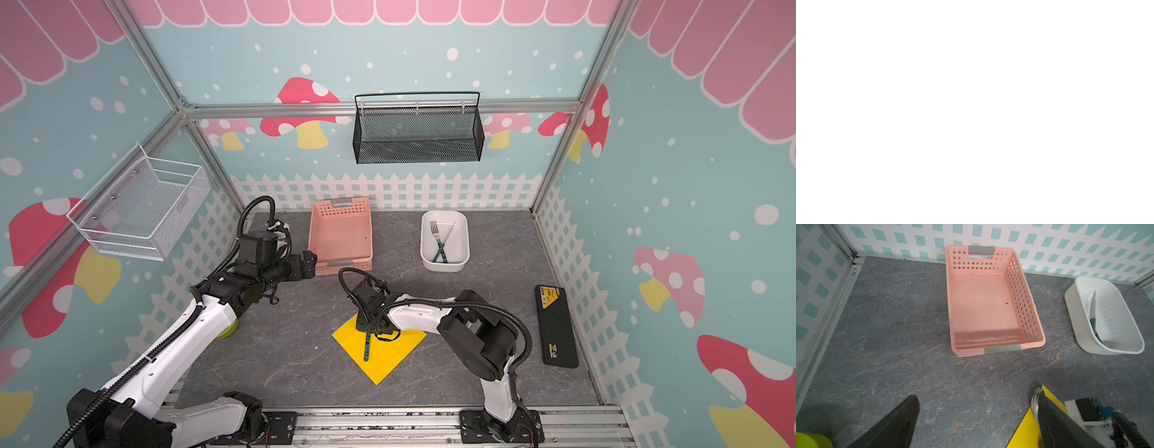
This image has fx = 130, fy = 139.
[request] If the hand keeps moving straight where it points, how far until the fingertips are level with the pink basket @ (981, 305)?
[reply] ~32 cm.
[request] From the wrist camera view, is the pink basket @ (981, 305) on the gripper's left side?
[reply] No.
